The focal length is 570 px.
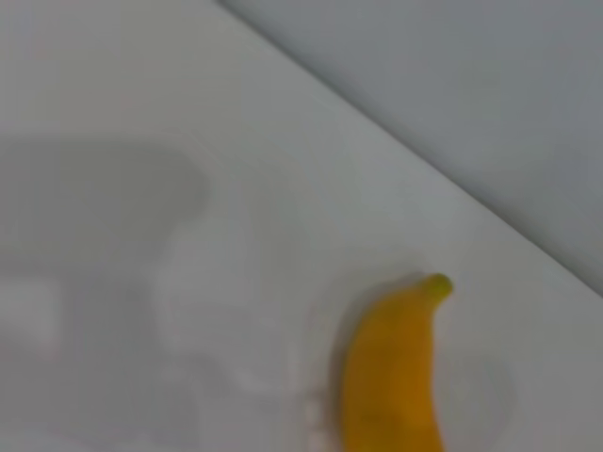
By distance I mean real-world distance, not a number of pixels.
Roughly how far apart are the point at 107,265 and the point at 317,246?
0.095 metres

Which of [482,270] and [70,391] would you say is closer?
[70,391]

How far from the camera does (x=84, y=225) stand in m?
0.213

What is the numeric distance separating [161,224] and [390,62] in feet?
0.466

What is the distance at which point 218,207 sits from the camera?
0.801 feet

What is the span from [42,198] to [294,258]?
106 mm

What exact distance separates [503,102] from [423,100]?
0.040 m

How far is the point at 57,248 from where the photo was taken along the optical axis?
0.206 m

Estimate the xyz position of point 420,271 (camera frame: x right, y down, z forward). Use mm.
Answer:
(65, 22, 296)

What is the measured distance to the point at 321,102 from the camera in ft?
0.966

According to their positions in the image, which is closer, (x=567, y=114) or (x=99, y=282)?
(x=99, y=282)

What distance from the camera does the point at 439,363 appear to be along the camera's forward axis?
286 mm

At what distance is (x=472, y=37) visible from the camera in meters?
0.264

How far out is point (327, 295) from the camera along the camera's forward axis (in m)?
0.260

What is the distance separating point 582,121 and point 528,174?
1.98 inches

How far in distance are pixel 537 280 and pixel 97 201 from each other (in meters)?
0.258

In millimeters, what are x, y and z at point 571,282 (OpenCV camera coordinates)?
(173, 34, 362)

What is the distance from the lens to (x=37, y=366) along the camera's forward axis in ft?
0.629

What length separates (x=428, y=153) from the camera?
0.339 meters

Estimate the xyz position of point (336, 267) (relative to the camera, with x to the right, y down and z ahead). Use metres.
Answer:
(0.019, 0.018, 0.268)
